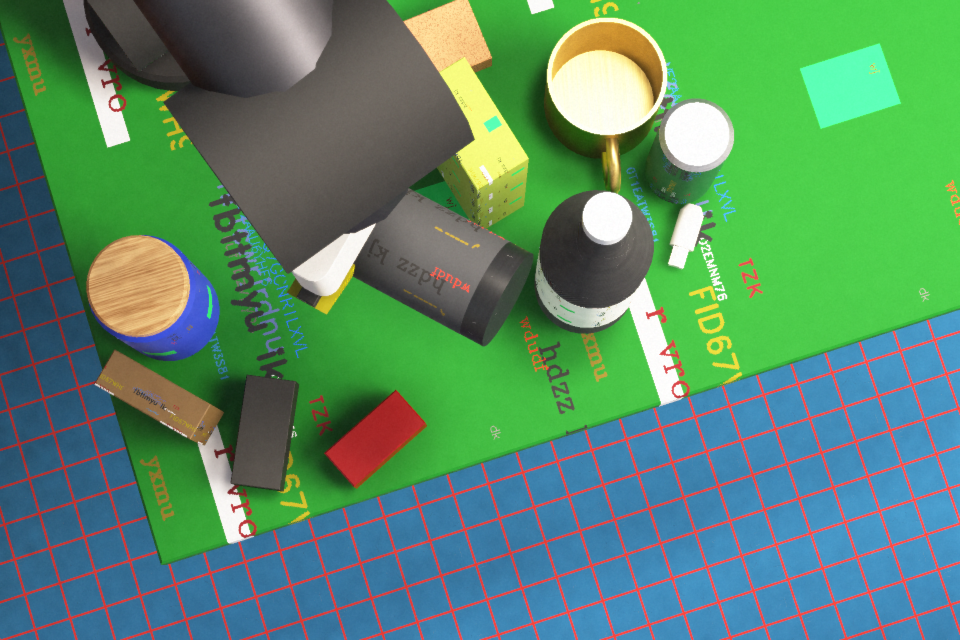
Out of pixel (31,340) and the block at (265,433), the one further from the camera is pixel (31,340).
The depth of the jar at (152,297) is 140 centimeters.
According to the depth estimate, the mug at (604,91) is 156 centimeters from the camera.
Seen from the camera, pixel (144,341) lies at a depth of 141 centimeters.
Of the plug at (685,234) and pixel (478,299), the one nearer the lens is pixel (478,299).
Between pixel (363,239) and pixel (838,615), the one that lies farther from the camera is pixel (838,615).
